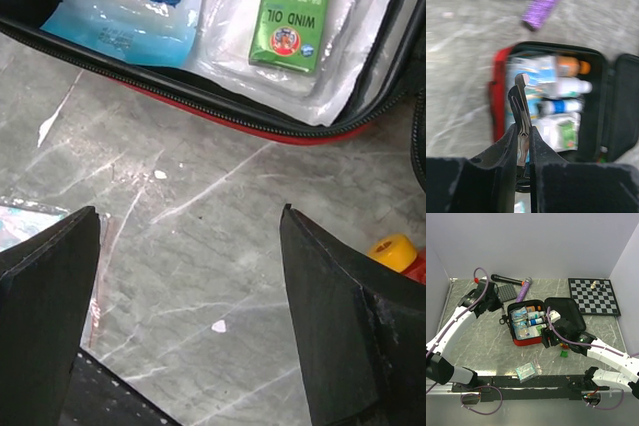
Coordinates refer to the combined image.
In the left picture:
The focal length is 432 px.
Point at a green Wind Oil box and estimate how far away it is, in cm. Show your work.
Position in the image: (291, 12)
Edges: (259, 6), (325, 20)
Size in pixels = √((325 − 259)² + (20 − 6)²) = 67 px
True size ≈ 3.5 cm
Distance = focal length × true size / size in pixels = 432 × 3.5 / 67 = 22.6 cm
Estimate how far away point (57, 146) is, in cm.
29.6
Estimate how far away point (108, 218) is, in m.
0.291
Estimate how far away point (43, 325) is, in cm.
9.8
